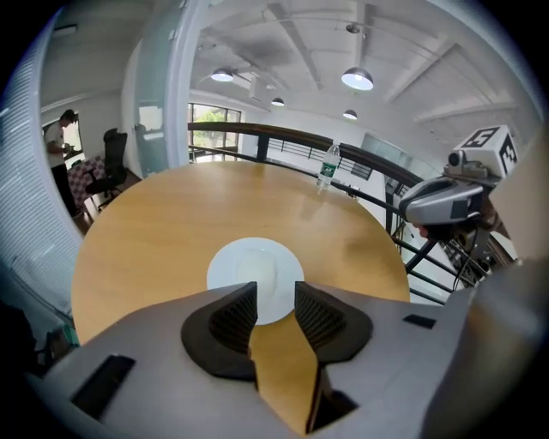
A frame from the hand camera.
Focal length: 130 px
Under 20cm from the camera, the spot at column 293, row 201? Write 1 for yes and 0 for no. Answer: 0
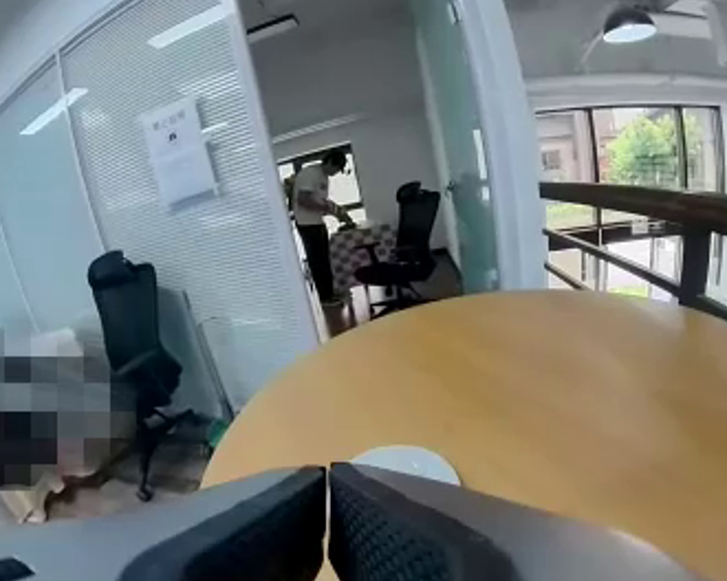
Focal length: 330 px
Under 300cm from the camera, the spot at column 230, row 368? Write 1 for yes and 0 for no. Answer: 1
